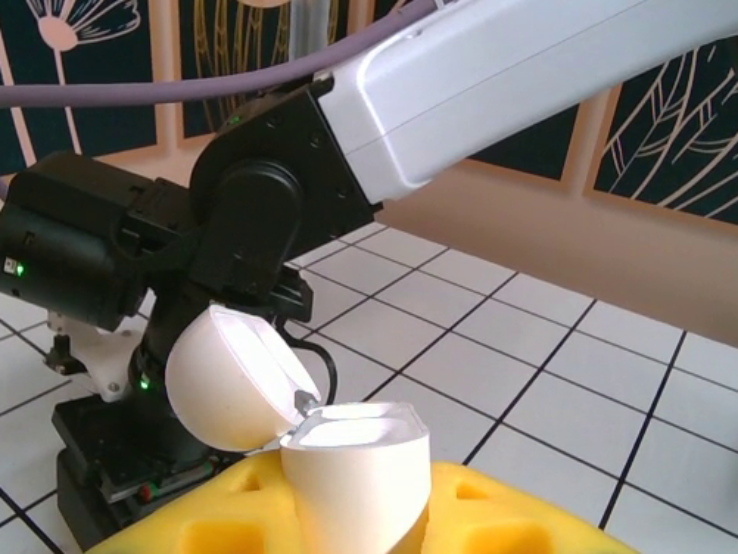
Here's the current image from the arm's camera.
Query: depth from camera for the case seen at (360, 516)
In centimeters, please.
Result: 7.2
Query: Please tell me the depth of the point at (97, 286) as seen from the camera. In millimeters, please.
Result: 246
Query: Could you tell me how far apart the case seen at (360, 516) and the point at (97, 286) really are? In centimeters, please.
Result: 21.0
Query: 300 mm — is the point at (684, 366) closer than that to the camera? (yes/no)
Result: No.
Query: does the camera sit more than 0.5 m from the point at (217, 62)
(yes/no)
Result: Yes.
